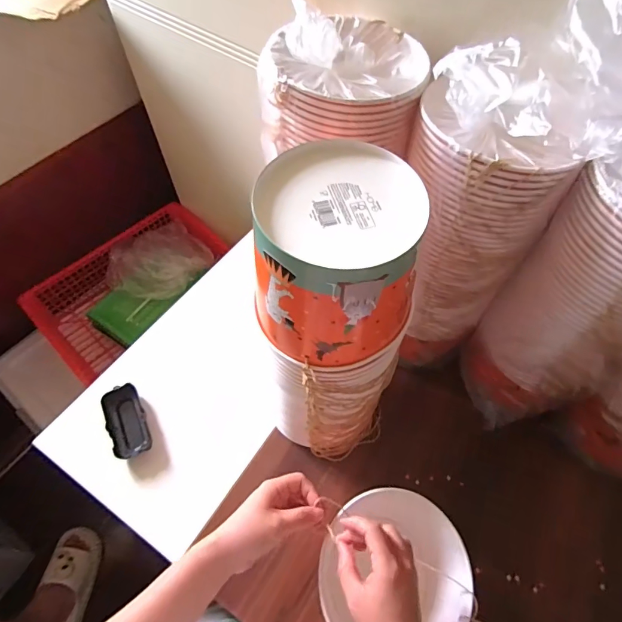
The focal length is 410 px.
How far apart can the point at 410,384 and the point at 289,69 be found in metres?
0.48

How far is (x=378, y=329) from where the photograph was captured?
0.35 meters

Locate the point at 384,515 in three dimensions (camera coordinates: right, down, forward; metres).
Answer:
(0.108, 0.291, 0.604)

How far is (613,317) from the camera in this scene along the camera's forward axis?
0.39 metres

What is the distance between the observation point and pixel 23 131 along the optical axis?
3.021 ft

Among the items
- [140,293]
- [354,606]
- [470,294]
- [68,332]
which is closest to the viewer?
[354,606]

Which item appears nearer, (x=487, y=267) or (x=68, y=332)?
(x=487, y=267)

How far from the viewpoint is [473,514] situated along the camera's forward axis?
1.999 feet

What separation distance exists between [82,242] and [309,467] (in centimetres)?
93.3

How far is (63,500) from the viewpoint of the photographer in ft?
4.62

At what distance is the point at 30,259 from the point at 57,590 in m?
0.83

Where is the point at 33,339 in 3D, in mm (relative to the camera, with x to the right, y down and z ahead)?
(-695, 68, 1096)

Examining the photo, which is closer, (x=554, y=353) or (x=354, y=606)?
(x=354, y=606)

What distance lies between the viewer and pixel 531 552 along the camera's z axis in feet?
1.91

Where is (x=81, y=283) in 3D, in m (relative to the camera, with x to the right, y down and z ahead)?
(-0.613, -0.077, 1.152)

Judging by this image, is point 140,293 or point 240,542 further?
point 140,293

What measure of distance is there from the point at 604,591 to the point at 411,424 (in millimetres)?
329

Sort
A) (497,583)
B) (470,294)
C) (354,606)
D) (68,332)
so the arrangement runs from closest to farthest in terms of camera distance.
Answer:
(354,606) → (470,294) → (497,583) → (68,332)

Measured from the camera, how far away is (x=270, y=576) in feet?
1.88

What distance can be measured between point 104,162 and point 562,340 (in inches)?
44.30

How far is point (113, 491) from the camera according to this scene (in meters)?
0.65

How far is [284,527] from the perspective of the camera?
43.5cm

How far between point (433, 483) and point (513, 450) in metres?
0.14
